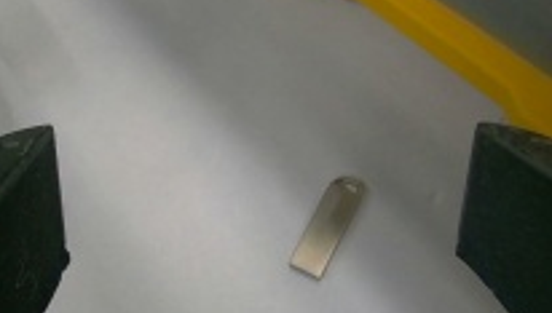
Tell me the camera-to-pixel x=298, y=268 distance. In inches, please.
8.2
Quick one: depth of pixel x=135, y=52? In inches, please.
10.6
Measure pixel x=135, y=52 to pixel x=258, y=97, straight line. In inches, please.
2.6
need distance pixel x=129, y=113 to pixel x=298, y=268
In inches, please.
4.1
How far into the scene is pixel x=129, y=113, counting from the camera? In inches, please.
10.0
